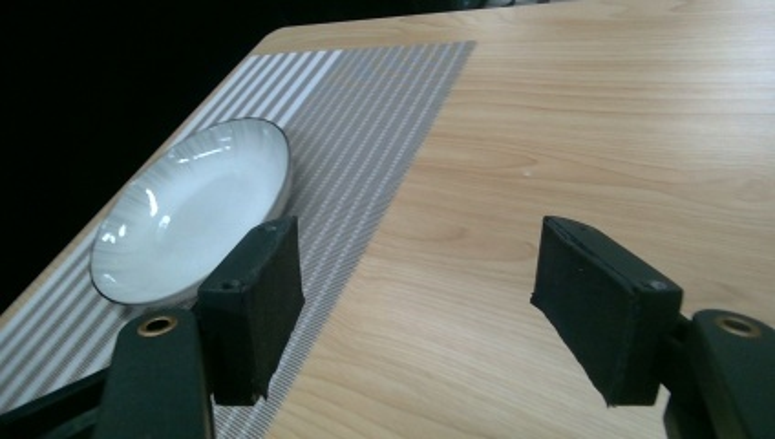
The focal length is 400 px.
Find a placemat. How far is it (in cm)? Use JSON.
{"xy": [353, 99], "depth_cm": 36.3}
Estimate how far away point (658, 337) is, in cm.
6.6
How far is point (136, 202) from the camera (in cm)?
34.7
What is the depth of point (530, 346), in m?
0.187
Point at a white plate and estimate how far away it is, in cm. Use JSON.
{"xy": [214, 187], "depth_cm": 35.8}
